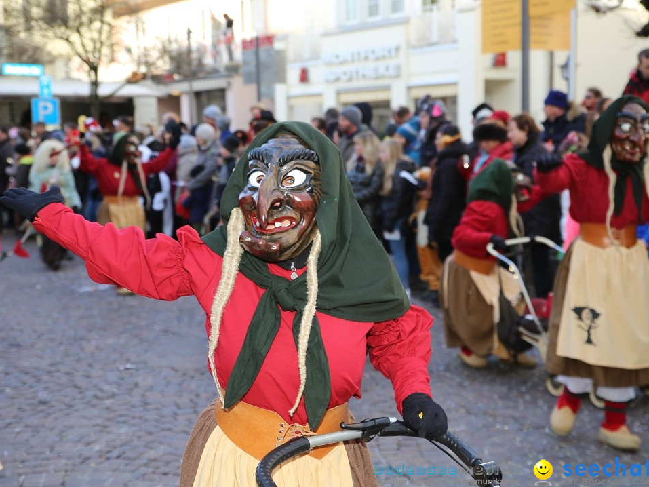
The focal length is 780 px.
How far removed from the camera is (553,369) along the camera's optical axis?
16.6 feet

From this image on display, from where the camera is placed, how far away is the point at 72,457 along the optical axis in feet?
15.6

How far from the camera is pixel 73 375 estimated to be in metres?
6.42

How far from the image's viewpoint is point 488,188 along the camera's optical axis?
6304mm

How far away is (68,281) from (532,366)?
6728mm

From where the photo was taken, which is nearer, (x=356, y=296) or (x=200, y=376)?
(x=356, y=296)

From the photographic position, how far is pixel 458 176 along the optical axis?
323 inches

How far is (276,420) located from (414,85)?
19648 mm

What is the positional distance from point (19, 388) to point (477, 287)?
376 cm

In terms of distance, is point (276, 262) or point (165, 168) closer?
point (276, 262)

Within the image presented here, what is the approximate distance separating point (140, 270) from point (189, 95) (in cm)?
3028

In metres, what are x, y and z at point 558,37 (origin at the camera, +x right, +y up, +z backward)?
(2.84, 2.50, -9.48)

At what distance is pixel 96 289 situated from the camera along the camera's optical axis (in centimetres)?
1017

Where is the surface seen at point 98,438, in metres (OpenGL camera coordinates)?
(-1.46, -1.26, -5.03)

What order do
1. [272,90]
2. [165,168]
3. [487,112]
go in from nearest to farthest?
[487,112] < [165,168] < [272,90]

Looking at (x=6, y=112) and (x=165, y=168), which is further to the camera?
(x=6, y=112)

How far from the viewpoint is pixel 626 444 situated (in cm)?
479

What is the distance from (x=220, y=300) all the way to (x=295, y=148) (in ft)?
1.79

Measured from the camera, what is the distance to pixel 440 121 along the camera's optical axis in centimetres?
936

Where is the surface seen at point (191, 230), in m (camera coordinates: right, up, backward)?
(-0.45, 0.04, -2.66)

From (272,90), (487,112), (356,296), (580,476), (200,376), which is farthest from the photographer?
(272,90)

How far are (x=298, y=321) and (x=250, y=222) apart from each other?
35 cm

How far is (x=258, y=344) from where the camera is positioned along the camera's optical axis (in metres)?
2.40
